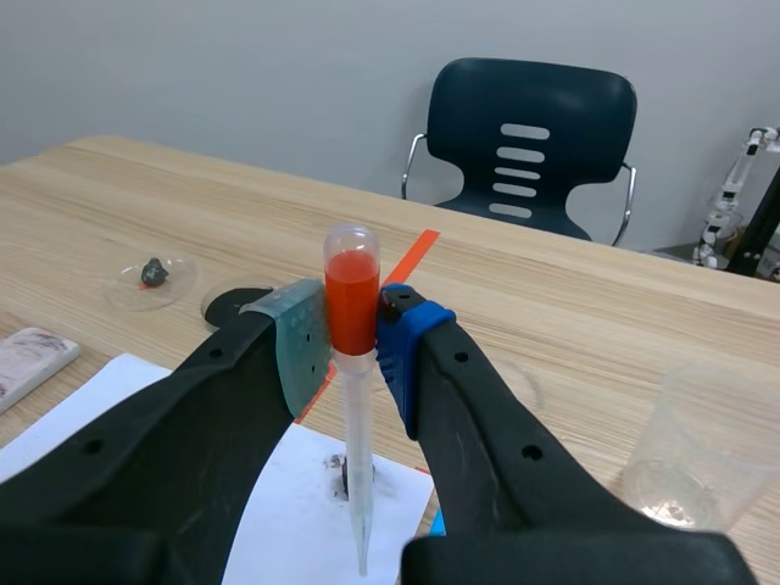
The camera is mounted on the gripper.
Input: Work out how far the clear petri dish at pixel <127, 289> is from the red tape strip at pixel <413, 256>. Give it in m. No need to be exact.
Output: about 0.31 metres
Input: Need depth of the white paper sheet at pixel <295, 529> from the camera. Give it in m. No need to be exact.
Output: about 0.31 metres
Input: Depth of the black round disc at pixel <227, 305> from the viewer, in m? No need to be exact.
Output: about 0.48 metres
